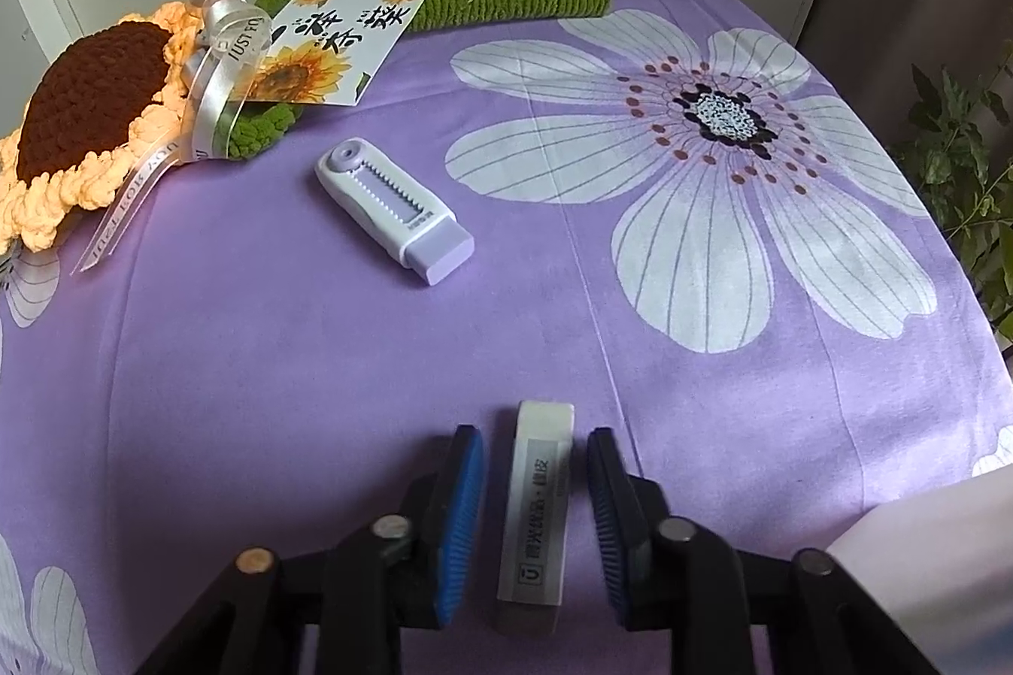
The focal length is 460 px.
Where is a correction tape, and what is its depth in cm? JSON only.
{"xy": [392, 210], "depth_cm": 14.5}
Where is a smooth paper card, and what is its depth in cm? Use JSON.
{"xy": [329, 45], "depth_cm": 17.5}
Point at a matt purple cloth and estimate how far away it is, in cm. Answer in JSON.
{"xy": [238, 361], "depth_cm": 13.3}
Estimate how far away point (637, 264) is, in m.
0.15
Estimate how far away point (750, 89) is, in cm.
20.8
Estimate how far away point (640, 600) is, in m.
0.07
